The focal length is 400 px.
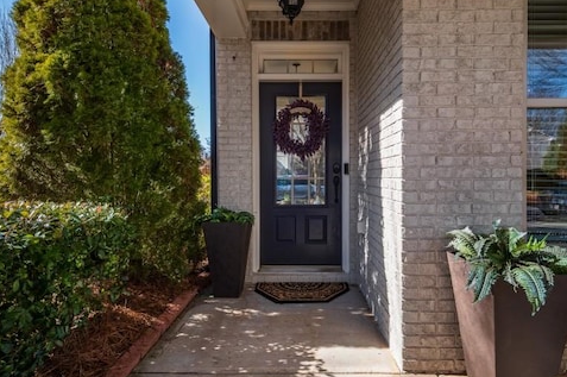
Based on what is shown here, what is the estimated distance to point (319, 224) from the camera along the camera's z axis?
433 centimetres

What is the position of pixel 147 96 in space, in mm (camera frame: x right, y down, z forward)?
(-1145, -784, 3534)

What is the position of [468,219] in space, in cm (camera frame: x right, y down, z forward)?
(105, 18, 218)

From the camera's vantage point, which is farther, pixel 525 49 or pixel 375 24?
pixel 375 24

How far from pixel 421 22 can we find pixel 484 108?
61 cm

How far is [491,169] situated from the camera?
217 cm

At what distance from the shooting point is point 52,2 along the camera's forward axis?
299cm

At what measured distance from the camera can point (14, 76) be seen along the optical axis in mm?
3069

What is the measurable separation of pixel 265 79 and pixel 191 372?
298cm

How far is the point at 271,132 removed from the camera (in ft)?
14.2

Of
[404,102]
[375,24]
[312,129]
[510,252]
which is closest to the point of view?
[510,252]

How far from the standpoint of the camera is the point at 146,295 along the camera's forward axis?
11.4ft

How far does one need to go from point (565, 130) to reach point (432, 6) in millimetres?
1182

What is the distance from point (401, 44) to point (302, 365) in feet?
6.45

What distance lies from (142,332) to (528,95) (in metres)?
2.97

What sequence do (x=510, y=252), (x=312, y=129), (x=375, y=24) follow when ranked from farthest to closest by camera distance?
(x=312, y=129)
(x=375, y=24)
(x=510, y=252)

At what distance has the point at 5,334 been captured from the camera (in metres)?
1.71

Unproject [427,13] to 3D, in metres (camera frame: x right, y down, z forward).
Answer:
(0.82, -0.99, 2.19)

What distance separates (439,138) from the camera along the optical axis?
2198 mm

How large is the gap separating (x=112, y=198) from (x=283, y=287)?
1796 mm

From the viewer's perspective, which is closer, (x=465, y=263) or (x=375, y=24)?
(x=465, y=263)

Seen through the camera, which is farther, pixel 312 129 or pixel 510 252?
pixel 312 129

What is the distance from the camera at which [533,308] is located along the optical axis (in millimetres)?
1686
